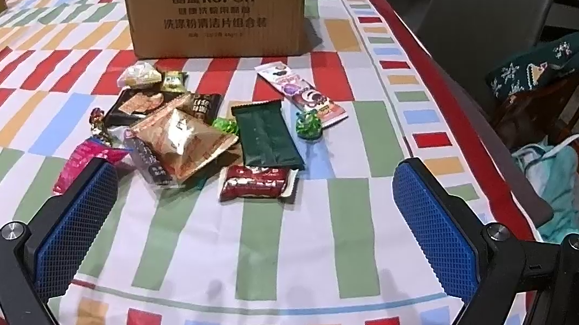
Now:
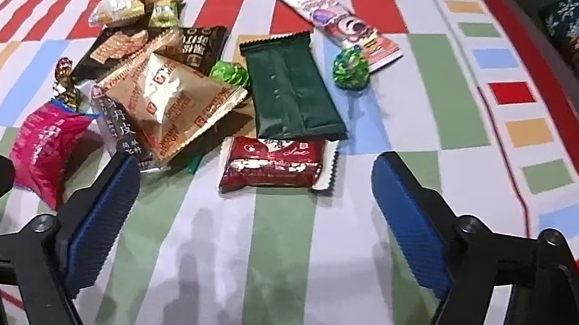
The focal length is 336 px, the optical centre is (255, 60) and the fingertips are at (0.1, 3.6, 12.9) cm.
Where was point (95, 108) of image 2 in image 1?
[126, 145]
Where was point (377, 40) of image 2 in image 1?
[329, 106]
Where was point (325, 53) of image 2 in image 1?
[291, 115]
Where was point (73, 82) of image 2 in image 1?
[106, 126]
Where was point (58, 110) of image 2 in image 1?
[98, 145]
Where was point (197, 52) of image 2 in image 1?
[201, 111]
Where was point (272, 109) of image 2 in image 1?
[254, 150]
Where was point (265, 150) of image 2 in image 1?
[250, 172]
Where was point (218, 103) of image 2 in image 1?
[218, 144]
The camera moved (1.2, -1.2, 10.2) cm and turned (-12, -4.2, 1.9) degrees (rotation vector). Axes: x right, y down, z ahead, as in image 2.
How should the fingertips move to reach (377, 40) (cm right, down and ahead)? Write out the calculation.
Match in image 1: (329, 106)
Lens distortion: too large to triangulate
Depth by eye ≈ 23.9 cm
Right of the camera ≈ 9.1 cm
Down from the camera ≈ -1.4 cm
From the fingertips = (right, down, depth) - fingertips = (9.1, -1.4, 23.9) - (0.1, 3.6, 12.9) = (9.0, -5.0, 11.0) cm
Between the fingers? no
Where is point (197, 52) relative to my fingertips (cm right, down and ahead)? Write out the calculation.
Match in image 1: (201, 111)
Lens distortion: small
With the camera's turn undone = (201, 111) rotated by (12, 4.2, -1.9) degrees = (227, 41)
Disparity in x = 227 - 197 = 30 px
Pixels from centre = 227 - 255 = -28 px
Depth = (focal length × move right - pixels from centre × move ahead) / disparity = (336 × 1.2 - (-28) × 10.2) / 30 = (403.2 - (-285.6)) / 30 = 688.8 / 30 = 23.0 cm
Right of the camera = (x - centre x) × depth / focal length = (197 - 255) × 23.0 / 336 = -4.0 cm
Down from the camera = (y - centre y) × depth / focal length = (52 - 60) × 23.0 / 336 = -0.5 cm
From the fingertips = (right, down, depth) - fingertips = (-4.0, -0.5, 23.0) - (0.1, 3.6, 12.9) = (-4.1, -4.1, 10.1) cm
Between the fingers? no
